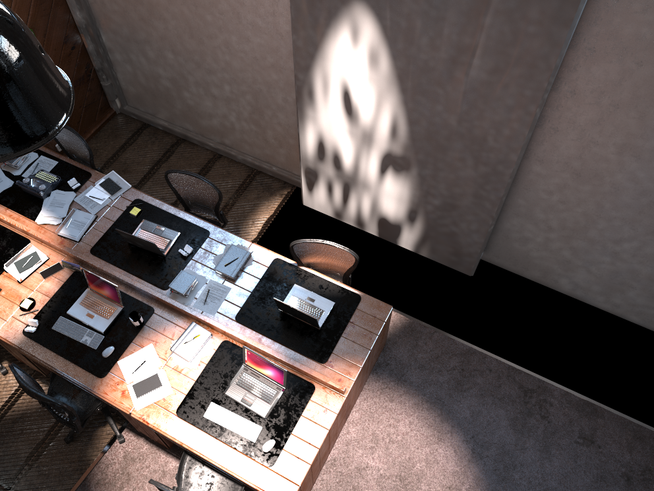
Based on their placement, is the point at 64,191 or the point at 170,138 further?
the point at 170,138

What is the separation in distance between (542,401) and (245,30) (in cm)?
417

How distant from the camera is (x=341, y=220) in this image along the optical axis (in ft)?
19.9

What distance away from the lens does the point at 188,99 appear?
20.8 ft

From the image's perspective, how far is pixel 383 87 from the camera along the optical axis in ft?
14.4

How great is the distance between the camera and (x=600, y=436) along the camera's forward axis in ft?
16.4

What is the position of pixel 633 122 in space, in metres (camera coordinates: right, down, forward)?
(2.09, -0.84, 3.98)

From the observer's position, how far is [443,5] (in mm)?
3623

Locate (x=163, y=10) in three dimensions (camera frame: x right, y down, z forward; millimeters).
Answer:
(-1521, -2182, 5413)

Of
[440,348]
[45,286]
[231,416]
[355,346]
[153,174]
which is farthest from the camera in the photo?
[153,174]

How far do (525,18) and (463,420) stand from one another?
3276mm

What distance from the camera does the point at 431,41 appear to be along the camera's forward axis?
386 cm

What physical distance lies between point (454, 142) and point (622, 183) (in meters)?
1.29

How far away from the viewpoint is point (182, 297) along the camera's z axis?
16.1ft

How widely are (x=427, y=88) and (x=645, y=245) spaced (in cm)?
226

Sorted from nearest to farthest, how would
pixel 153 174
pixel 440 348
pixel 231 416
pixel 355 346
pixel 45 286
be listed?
pixel 231 416 < pixel 355 346 < pixel 45 286 < pixel 440 348 < pixel 153 174

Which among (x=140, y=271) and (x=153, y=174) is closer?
(x=140, y=271)

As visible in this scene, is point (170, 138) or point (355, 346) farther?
point (170, 138)

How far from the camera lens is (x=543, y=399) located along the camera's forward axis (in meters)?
5.16

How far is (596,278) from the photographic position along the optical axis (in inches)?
211

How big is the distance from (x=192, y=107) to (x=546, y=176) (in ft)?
12.4

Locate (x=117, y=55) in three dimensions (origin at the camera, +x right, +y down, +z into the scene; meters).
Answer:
(-2.28, -2.06, 6.34)

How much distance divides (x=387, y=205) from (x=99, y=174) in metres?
2.78
